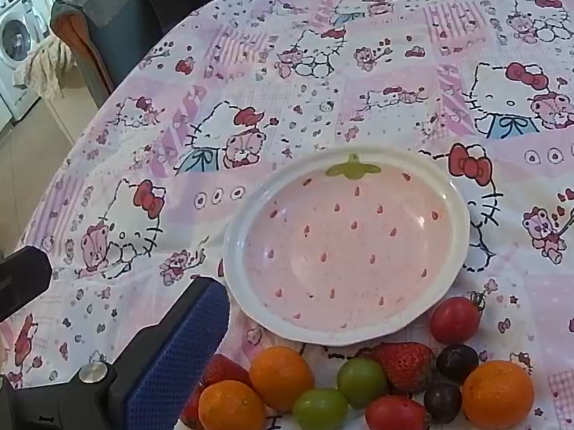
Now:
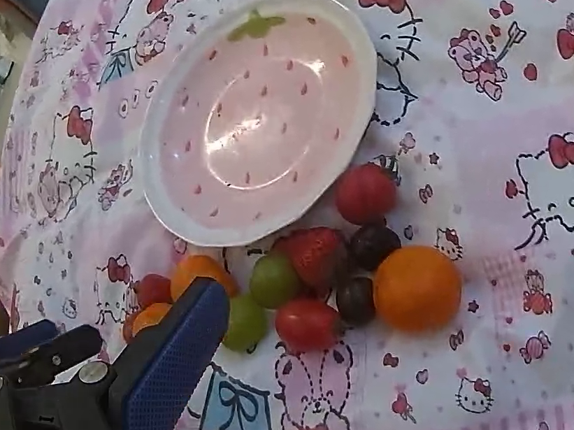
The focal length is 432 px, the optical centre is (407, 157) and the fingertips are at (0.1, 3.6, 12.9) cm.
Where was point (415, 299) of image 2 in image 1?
[502, 398]
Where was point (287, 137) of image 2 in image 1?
[374, 267]
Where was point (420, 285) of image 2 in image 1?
[507, 387]
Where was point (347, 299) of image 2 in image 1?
[437, 399]
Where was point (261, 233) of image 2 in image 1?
[349, 340]
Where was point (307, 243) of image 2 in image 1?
[400, 353]
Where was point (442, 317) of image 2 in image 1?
[518, 416]
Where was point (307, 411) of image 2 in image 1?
out of view
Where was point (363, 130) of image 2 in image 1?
[457, 273]
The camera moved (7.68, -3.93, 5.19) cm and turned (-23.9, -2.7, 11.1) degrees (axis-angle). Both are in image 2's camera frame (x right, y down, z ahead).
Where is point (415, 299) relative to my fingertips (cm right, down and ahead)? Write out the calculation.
Same point in image 1: (502, 398)
Lens distortion: too large to triangulate
Depth ~ 18.9 cm
Right of the camera ~ 0.4 cm
Down from the camera ~ 6.4 cm
Offset = (right, down, depth) - fingertips = (0.4, 6.4, 18.9) - (0.1, 3.6, 12.9) = (0.3, 2.8, 6.0) cm
Between the fingers? no
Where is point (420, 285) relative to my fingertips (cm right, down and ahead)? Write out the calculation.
Same point in image 1: (507, 387)
Lens distortion: too large to triangulate
Depth ~ 19.0 cm
Right of the camera ~ 0.6 cm
Down from the camera ~ 5.8 cm
Offset = (right, down, depth) - fingertips = (0.6, 5.8, 19.0) - (0.1, 3.6, 12.9) = (0.5, 2.2, 6.1) cm
Between the fingers? no
